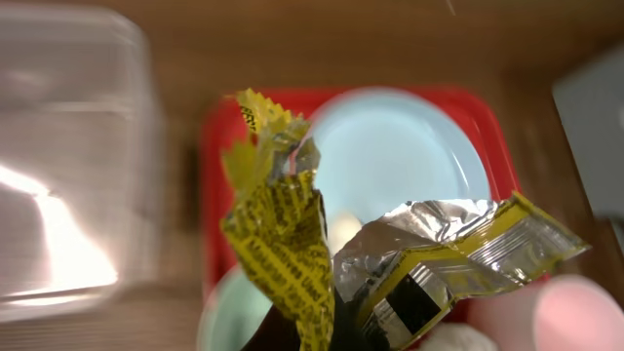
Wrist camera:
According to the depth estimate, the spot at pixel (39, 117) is 27.9 cm from the camera.
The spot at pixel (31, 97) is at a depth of 27.6 cm.
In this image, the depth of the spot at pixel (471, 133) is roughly 34.5 cm.
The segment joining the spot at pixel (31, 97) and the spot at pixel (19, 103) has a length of 1.2 cm.
